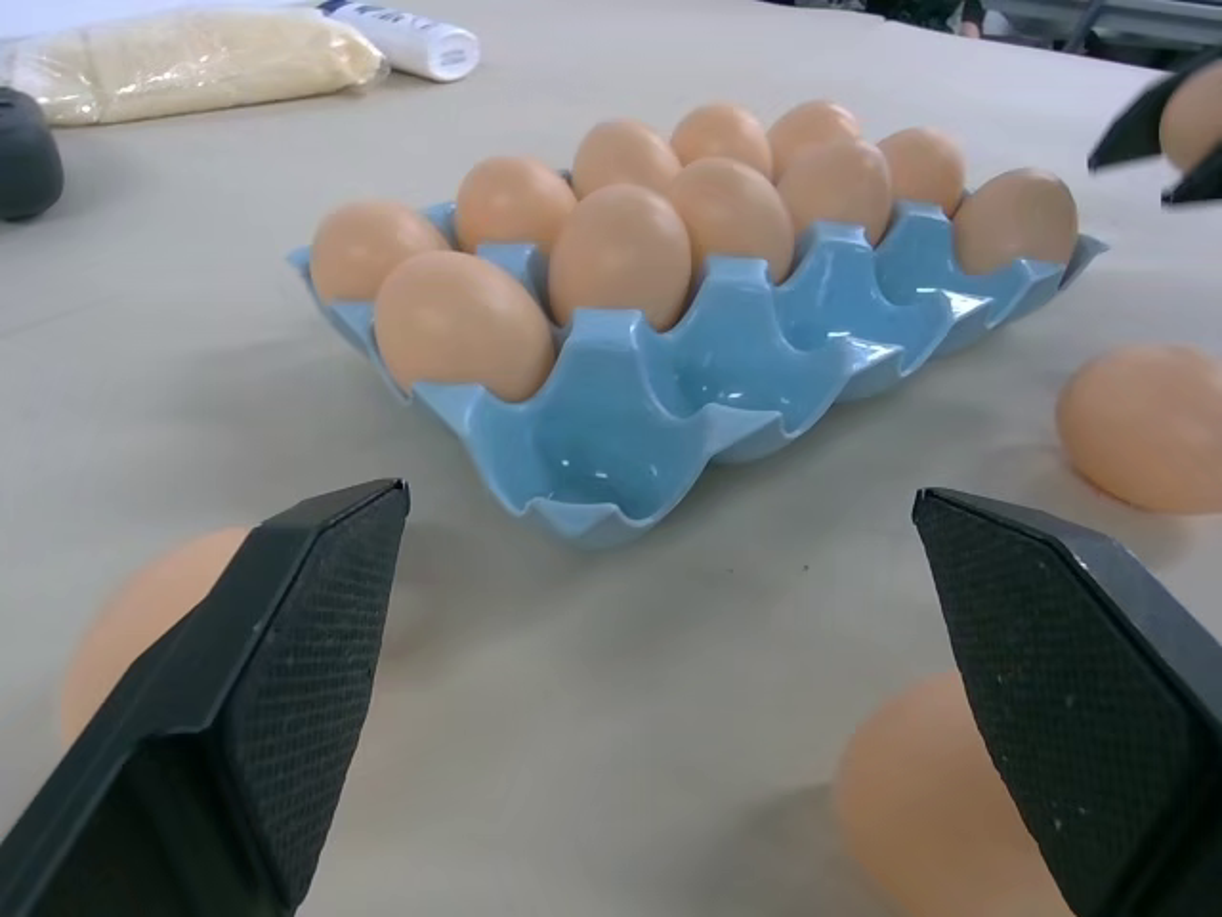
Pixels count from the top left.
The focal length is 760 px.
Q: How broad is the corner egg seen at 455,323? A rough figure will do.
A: Close to 4 cm.
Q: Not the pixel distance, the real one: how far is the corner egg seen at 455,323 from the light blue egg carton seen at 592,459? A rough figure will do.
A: 4 cm or so.
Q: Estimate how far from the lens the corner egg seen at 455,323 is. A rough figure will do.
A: Close to 17 cm.
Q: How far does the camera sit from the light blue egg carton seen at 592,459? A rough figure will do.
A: It's 18 cm away.
